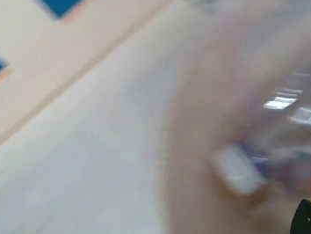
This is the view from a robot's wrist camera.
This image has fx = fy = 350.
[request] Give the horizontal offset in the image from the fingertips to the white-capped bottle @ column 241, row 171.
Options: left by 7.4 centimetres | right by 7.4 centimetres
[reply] right by 7.4 centimetres
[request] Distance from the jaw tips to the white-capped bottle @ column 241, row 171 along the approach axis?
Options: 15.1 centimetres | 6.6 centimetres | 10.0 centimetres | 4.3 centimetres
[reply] 10.0 centimetres
